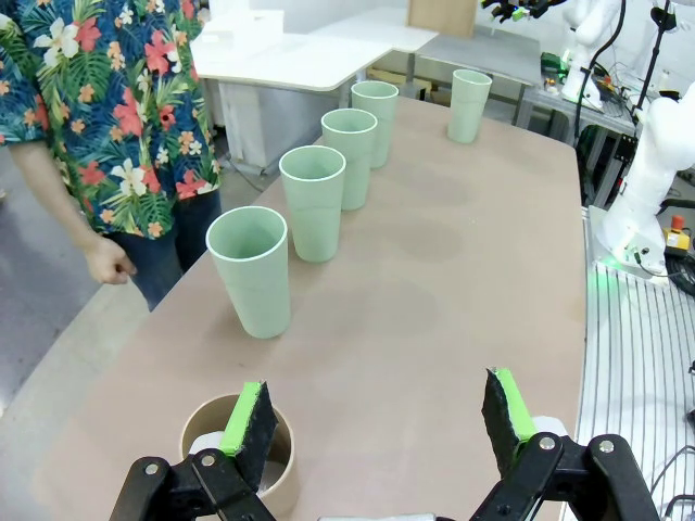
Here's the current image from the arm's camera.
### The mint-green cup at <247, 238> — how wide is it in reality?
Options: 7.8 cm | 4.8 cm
7.8 cm

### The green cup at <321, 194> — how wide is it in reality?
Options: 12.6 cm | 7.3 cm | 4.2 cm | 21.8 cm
7.3 cm

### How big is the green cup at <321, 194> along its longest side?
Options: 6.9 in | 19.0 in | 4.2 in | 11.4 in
6.9 in

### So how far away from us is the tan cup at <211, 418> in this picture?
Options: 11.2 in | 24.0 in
11.2 in

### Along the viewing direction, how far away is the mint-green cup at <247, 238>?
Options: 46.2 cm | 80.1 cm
46.2 cm

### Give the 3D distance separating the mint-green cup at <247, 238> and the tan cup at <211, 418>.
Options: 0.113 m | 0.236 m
0.236 m

